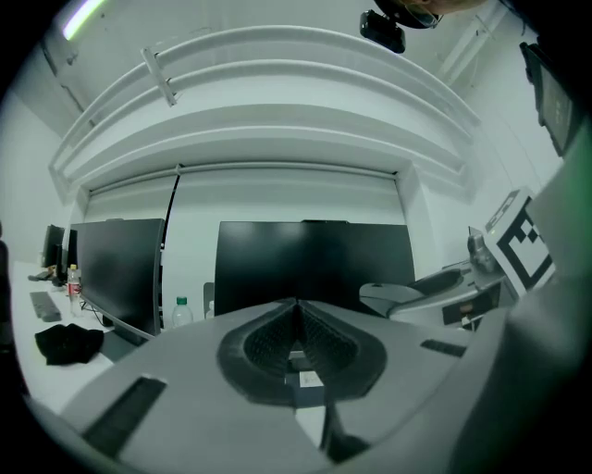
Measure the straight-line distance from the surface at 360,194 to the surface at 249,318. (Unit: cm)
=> About 102.9 cm apart.
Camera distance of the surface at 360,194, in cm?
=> Looks like 92.2 cm.
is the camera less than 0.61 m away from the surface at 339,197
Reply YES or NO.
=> NO.
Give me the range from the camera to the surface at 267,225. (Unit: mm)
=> 325 mm from the camera.
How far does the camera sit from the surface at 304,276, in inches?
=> Estimated at 11.8 in.
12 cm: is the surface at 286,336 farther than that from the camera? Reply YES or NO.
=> NO.
